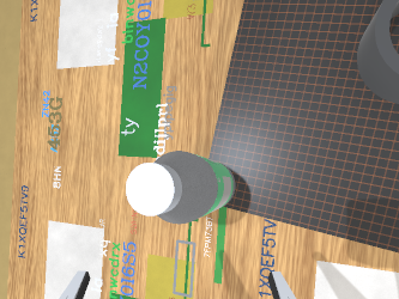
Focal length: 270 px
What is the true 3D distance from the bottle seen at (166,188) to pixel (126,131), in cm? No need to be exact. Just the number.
20
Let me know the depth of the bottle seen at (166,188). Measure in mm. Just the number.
145
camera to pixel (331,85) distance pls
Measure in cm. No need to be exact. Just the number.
27
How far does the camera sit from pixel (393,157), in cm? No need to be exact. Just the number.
25
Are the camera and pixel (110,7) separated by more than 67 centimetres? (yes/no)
no
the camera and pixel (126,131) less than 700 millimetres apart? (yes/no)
yes
